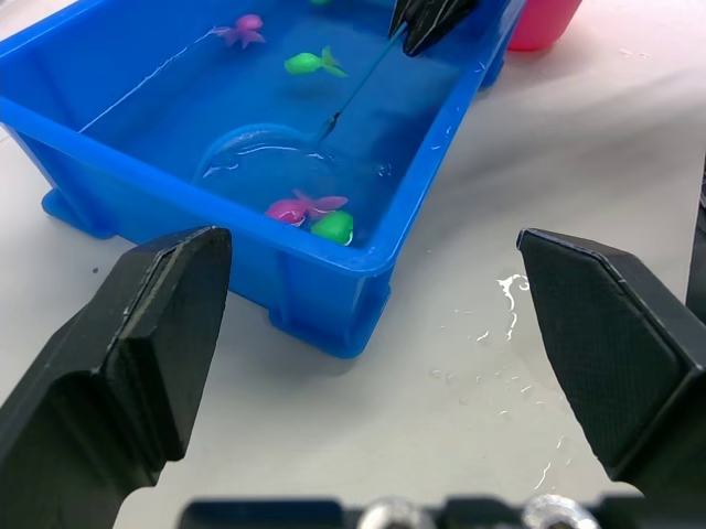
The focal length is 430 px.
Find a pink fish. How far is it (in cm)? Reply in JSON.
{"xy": [246, 28], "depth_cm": 30.4}
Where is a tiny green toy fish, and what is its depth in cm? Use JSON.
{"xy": [334, 226], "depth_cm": 22.5}
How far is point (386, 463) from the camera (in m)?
0.175
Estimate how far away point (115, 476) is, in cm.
6.0
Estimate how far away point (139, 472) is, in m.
0.063
